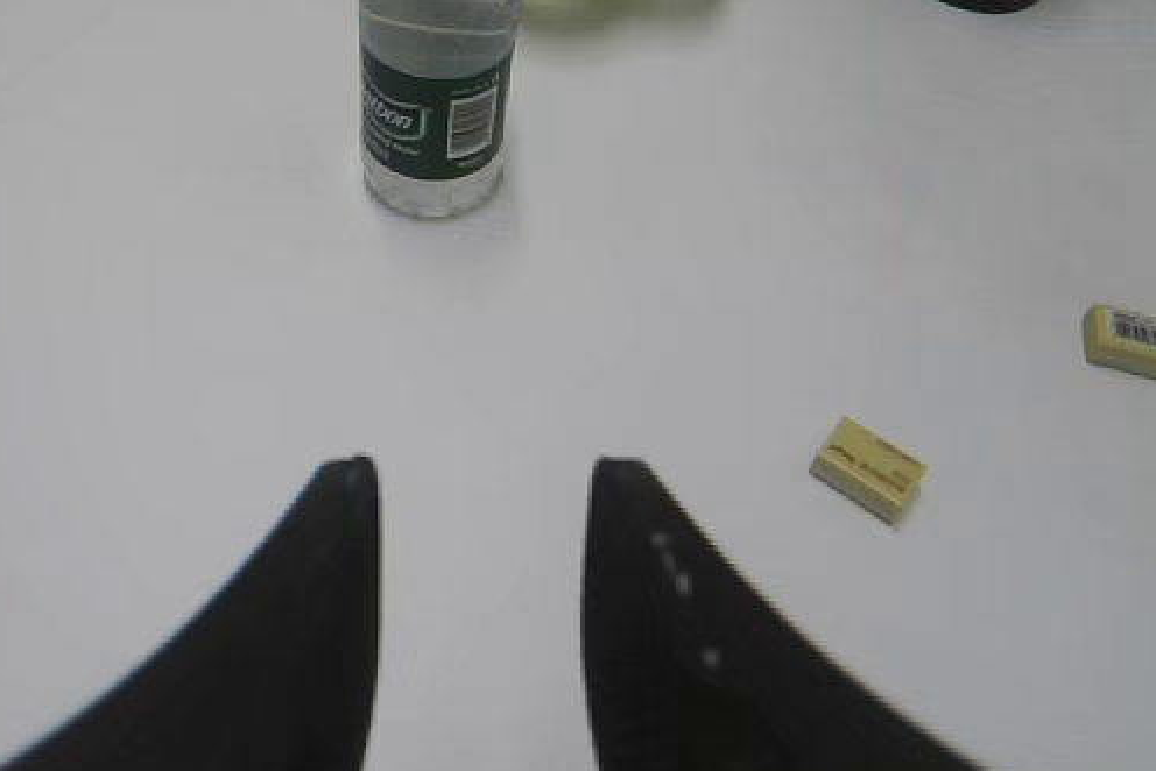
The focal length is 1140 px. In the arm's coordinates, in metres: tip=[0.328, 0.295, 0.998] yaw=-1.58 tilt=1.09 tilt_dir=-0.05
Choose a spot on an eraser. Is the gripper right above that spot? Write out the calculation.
Eraser: at (868, 469)
Where the gripper would land: below the picture
Error right in the picture ≈ 0.156 m
Error up in the picture ≈ 0.146 m
Picture right, in the arm's axes = (cos(yaw), sin(yaw)) = (cos(-1.58), sin(-1.58)) = (-0.009, -1.000)
Picture up, in the arm's axes = (-sin(yaw), cos(yaw)) = (1.000, -0.009)
Move = error right × picture right + error up × picture up = 0.156 × (-0.009, -1.000) + 0.146 × (1.000, -0.009) = (0.145, -0.157) m
Goal = tip + move = (0.328, 0.295) + (0.145, -0.157) = (0.473, 0.138) m
Length of the move = √(0.145² + (-0.157)²) = 0.214 m
Lined up (within 0.02 m)? 0.214 ≥ 0.02, so no
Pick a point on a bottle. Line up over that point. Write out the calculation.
Bottle: at (439, 45)
Where the gripper would land: below the picture
Error right in the picture ≈ 0.002 m
Error up in the picture ≈ 0.261 m
Picture right, in the arm's axes = (cos(yaw), sin(yaw)) = (cos(-1.58), sin(-1.58)) = (-0.009, -1.000)
Picture up, in the arm's axes = (-sin(yaw), cos(yaw)) = (1.000, -0.009)
Move = error right × picture right + error up × picture up = 0.002 × (-0.009, -1.000) + 0.261 × (1.000, -0.009) = (0.261, -0.004) m
Goal = tip + move = (0.328, 0.295) + (0.261, -0.004) = (0.589, 0.291) m
Length of the move = √(0.261² + (-0.004)²) = 0.261 m
Lined up before the move (within 0.02 m)? 0.261 ≥ 0.02, so no
